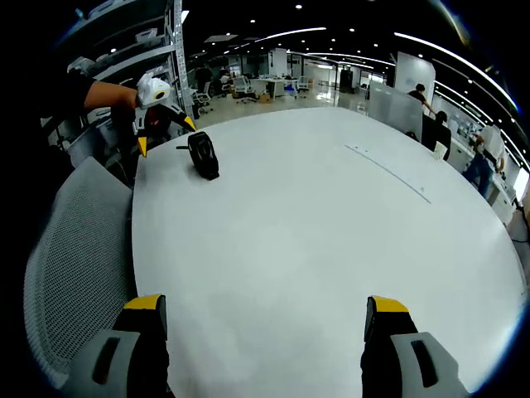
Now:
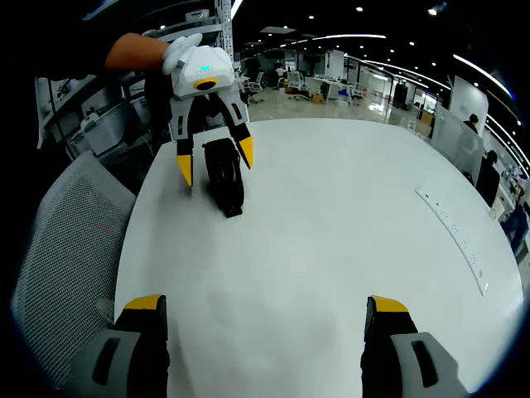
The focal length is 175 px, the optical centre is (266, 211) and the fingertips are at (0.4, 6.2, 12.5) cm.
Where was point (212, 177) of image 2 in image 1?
[196, 157]
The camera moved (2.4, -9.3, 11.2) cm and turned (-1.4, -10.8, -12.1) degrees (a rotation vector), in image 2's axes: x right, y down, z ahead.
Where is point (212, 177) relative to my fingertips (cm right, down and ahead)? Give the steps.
Same point in image 1: (196, 157)
Lens distortion: too large to triangulate
Depth ≈ 23.0 cm
Right of the camera ≈ -7.5 cm
Down from the camera ≈ -4.8 cm
Offset = (right, down, depth) - fingertips = (-7.5, -4.8, 23.0) - (0.4, 6.2, 12.5) = (-7.9, -11.0, 10.5) cm
Would the fingertips close on that exact spot? no
